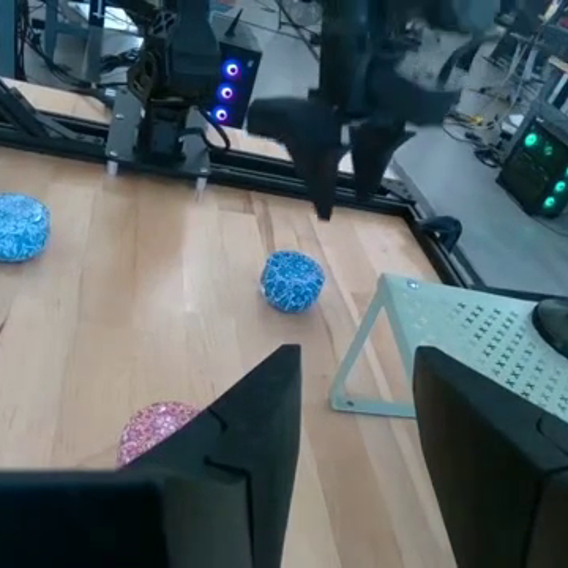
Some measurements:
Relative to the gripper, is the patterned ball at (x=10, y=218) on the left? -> yes
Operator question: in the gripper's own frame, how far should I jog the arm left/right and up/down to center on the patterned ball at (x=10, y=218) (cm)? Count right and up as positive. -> (-27.3, -4.9)
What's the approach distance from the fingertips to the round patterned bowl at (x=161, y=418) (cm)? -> 18.5
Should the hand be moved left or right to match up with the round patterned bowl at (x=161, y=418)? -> left
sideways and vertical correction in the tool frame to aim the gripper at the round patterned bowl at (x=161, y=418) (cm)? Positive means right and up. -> (-11.1, -14.6)
